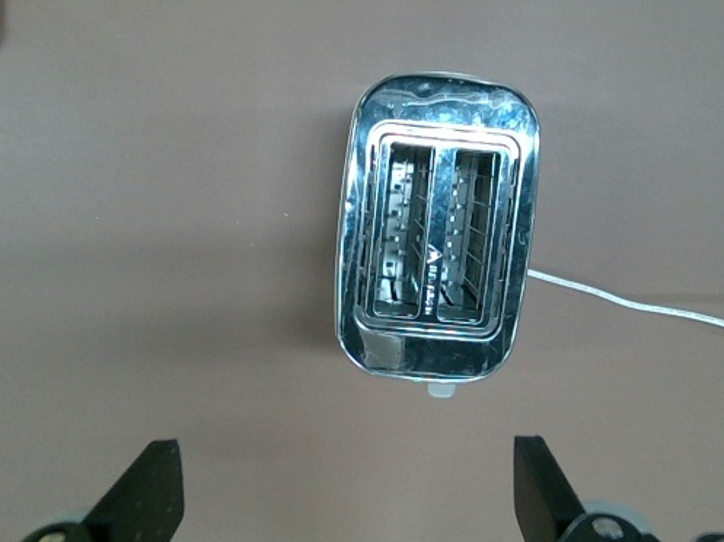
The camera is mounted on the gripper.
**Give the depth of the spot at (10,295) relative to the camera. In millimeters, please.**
644

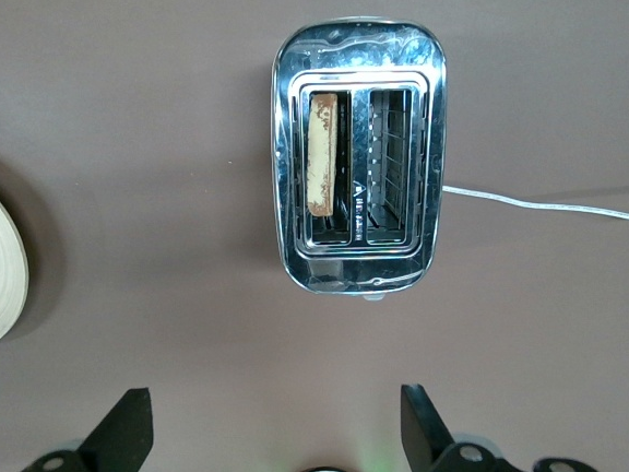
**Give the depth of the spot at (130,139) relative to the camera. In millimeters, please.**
539

